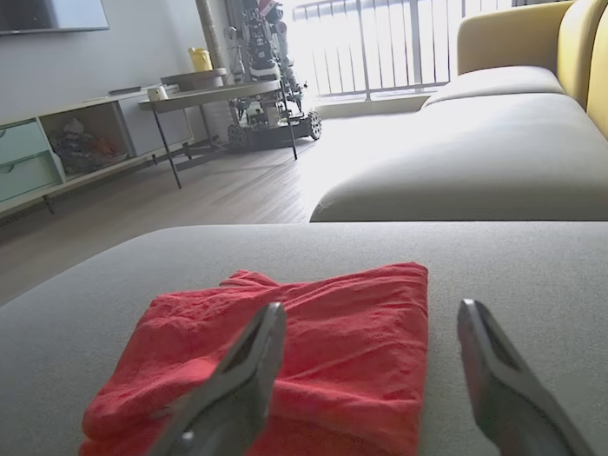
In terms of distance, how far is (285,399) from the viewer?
0.737 ft

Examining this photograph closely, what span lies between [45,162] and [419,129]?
196.6 centimetres

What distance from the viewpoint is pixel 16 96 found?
2.539 metres

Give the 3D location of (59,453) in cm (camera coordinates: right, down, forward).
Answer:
(-16.1, 14.9, 28.7)

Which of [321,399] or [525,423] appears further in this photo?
[321,399]

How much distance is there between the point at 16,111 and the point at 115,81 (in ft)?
2.322

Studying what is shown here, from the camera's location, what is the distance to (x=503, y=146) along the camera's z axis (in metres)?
0.817

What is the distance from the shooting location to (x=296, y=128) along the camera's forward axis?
321.0 cm

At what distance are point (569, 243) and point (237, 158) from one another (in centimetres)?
282.6

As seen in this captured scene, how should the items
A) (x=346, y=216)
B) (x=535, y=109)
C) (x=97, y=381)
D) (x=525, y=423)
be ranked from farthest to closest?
(x=535, y=109) → (x=346, y=216) → (x=97, y=381) → (x=525, y=423)

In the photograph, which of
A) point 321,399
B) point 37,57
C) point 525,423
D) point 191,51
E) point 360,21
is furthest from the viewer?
point 360,21

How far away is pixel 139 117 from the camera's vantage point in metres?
2.782

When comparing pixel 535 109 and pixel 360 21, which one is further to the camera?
pixel 360 21

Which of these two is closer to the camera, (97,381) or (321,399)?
(321,399)

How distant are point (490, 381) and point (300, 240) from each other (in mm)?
450

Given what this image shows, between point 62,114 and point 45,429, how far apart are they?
2607mm

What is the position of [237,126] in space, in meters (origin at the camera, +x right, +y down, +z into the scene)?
(-0.467, -0.726, 3.299)

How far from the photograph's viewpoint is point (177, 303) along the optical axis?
353 mm

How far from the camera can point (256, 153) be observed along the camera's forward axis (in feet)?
10.347

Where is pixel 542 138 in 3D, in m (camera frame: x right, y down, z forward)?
(0.479, -0.183, 0.829)

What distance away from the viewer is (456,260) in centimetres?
38.8

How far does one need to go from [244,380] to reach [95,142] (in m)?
2.952

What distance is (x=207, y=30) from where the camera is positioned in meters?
3.629
